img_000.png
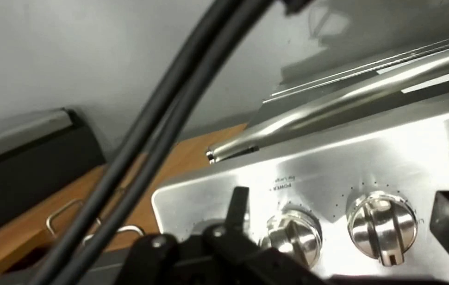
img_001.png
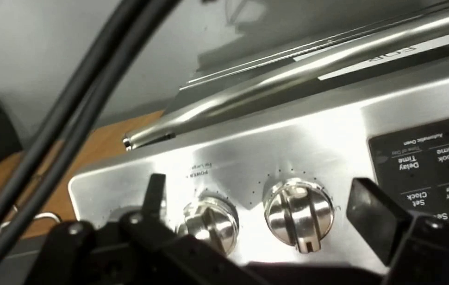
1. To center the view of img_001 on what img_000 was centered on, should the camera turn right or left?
left
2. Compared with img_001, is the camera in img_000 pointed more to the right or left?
left
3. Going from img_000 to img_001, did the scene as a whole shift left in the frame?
yes
